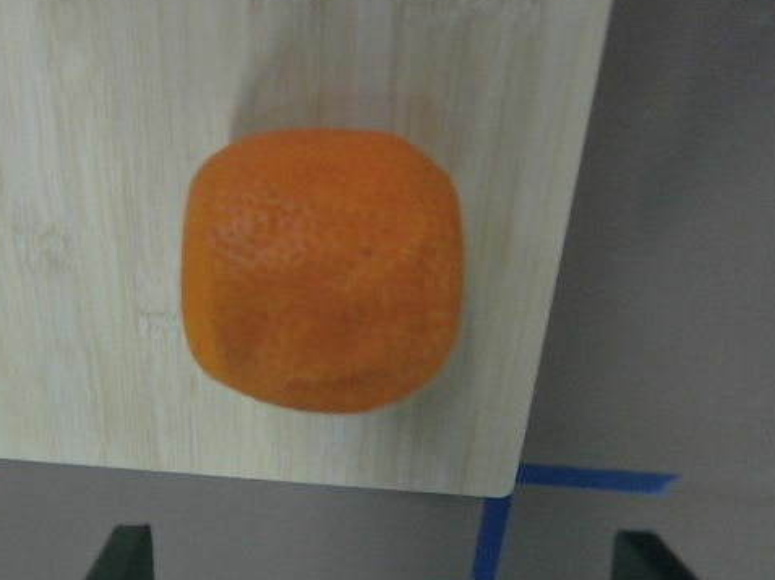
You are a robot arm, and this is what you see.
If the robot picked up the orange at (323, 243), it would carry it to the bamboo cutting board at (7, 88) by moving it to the left in the frame.
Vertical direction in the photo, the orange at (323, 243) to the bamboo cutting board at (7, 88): up.
